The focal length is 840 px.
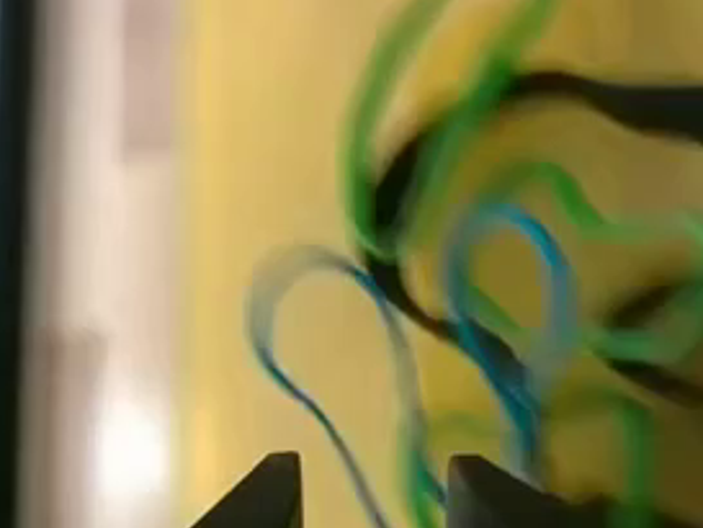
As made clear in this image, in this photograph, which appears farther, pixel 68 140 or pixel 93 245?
pixel 68 140

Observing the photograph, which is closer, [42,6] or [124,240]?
[124,240]

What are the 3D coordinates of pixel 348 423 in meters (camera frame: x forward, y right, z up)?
(0.204, -0.001, -0.040)

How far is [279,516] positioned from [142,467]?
0.609 feet

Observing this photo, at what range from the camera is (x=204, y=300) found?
0.25 meters

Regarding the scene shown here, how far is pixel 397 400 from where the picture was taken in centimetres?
19.7

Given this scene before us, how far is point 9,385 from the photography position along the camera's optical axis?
0.30 metres

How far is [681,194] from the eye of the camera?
0.17m

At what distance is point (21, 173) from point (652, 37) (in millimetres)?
238

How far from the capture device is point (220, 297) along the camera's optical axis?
0.24 metres

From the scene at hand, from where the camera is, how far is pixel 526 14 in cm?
18.6

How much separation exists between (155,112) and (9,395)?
0.12m

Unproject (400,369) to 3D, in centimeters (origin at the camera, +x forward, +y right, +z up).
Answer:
(19.9, 1.1, -2.5)

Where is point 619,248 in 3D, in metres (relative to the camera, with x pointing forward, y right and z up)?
(0.169, 0.052, 0.003)

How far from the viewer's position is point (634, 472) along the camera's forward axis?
15.7cm

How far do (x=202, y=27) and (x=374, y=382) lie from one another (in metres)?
0.13

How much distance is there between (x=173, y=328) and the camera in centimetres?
25.6

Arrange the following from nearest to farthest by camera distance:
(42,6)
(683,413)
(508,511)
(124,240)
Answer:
(508,511) < (683,413) < (124,240) < (42,6)

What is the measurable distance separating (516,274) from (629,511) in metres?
0.05

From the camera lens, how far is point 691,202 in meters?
0.17

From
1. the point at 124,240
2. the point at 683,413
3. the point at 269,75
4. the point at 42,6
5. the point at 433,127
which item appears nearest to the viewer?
the point at 683,413

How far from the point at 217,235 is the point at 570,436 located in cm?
12.3

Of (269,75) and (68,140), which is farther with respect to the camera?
(68,140)
